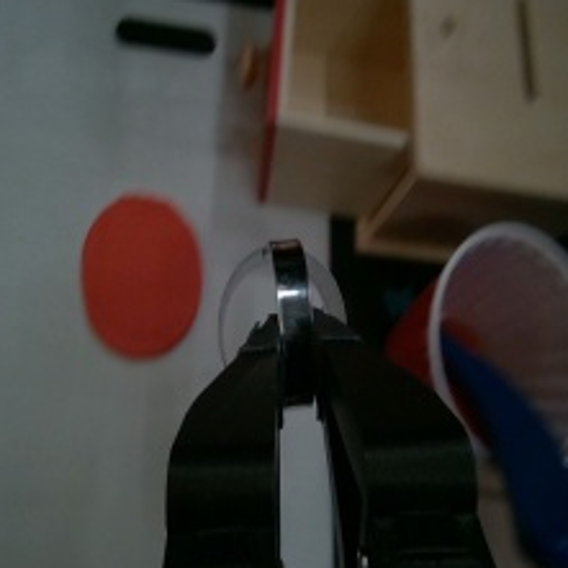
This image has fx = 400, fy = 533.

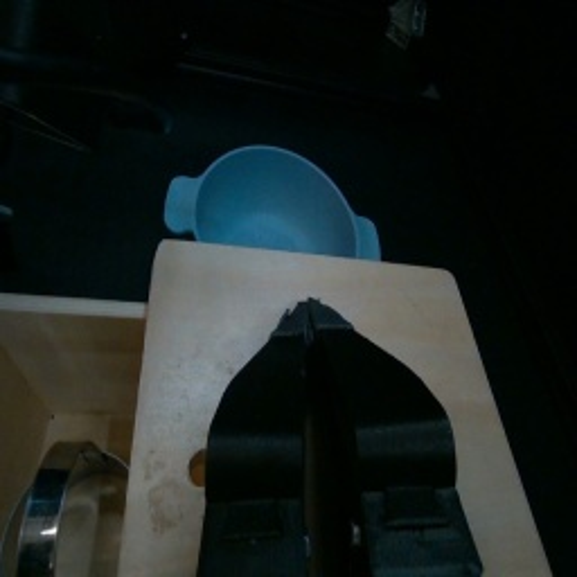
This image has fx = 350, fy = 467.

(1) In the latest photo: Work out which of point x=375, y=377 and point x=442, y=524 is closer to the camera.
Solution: point x=442, y=524
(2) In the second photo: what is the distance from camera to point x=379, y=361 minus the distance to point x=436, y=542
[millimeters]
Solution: approx. 31 millimetres
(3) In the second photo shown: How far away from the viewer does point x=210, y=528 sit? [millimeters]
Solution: approx. 67 millimetres
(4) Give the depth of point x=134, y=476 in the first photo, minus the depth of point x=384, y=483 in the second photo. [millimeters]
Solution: 212 millimetres
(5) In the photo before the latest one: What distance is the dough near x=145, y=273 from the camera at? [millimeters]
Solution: approx. 304 millimetres
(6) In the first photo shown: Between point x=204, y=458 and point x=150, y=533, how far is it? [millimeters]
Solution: approx. 246 millimetres
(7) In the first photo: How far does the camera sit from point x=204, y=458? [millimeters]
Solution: approx. 71 millimetres
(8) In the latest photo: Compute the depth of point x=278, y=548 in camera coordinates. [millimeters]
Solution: approx. 65 millimetres
